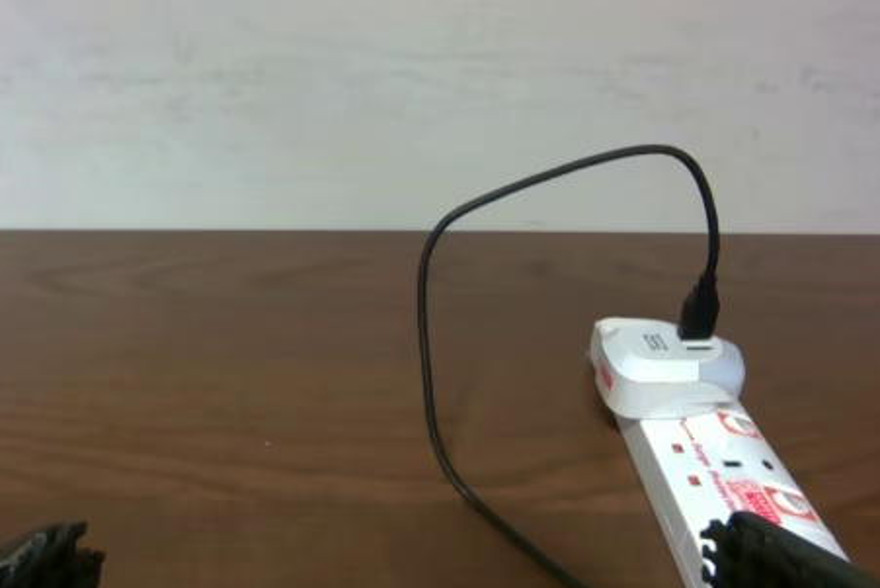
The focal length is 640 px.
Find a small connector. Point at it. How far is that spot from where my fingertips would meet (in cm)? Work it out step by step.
Where the fingertips would meet: at (382, 581), depth ≈ 9.5 cm
Small connector: at (699, 311), depth ≈ 33.0 cm
Ahead = object depth - fingertip depth = 33.0 - 9.5 = 23.5 cm
Right of the fingertips ≈ 16.5 cm
Down from the fingertips ≈ -5.4 cm
Total distance = √(ahead² + right² + down²) = √(23.5² + 16.5² + (-5.4)²) = 29.2 cm
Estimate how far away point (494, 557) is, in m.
0.28
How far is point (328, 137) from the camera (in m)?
0.56
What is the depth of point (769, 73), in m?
0.52
